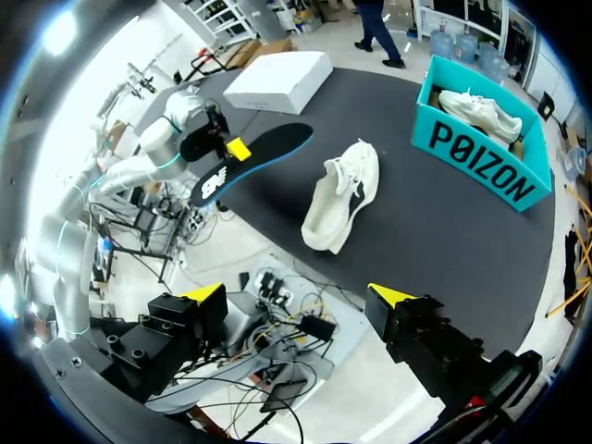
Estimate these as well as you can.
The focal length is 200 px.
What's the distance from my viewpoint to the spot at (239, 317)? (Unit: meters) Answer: I'd estimate 0.975m.
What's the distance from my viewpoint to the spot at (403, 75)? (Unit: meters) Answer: I'd estimate 1.349m.
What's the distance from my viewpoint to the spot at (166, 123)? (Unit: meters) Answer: I'd estimate 0.361m.
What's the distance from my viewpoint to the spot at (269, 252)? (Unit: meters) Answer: I'd estimate 1.354m.
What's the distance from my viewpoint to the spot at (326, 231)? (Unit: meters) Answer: I'd estimate 0.391m.
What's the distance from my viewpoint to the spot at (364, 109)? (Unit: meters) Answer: I'd estimate 0.522m.
